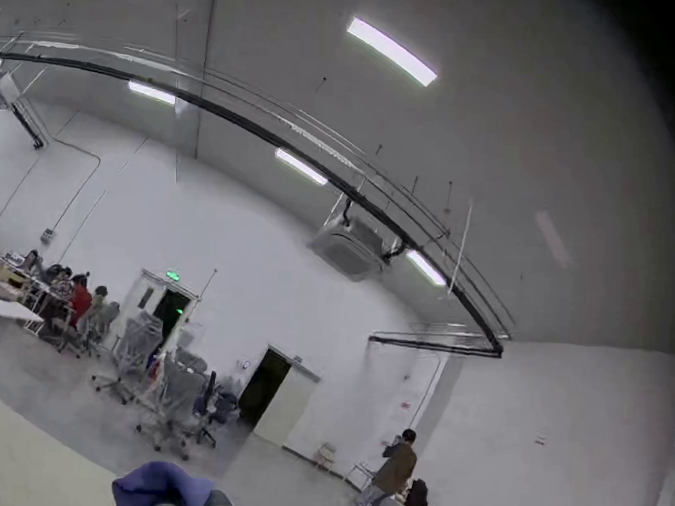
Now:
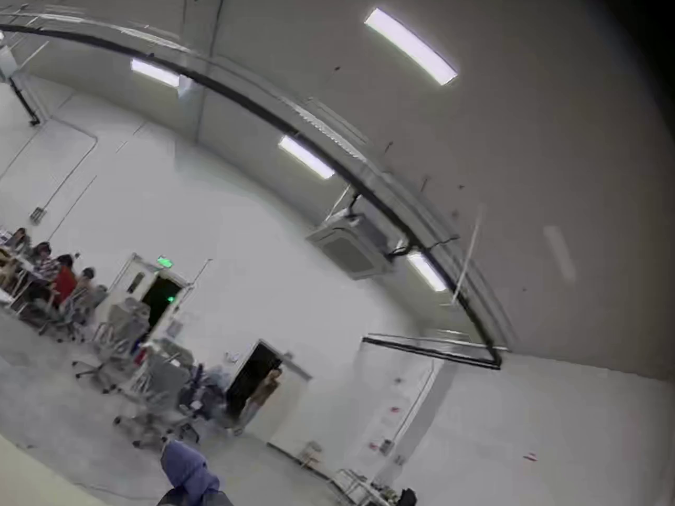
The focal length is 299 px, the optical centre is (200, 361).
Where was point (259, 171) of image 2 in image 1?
[257, 183]
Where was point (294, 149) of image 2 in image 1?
[289, 159]
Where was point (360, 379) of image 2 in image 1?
[369, 378]
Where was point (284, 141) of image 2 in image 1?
[278, 153]
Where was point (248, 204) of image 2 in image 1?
[248, 215]
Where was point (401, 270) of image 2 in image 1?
[398, 269]
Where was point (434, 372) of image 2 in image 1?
[440, 365]
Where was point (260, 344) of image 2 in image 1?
[270, 350]
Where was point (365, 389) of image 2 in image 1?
[374, 387]
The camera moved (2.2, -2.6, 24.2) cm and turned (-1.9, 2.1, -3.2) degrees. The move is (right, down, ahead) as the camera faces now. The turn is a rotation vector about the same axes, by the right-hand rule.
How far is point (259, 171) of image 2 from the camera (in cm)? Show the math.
In image 1: (257, 183)
Lens distortion: too large to triangulate
Depth ≈ 580.7 cm
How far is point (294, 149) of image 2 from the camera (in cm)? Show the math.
In image 1: (289, 159)
Lens distortion: too large to triangulate
Depth ≈ 431.3 cm
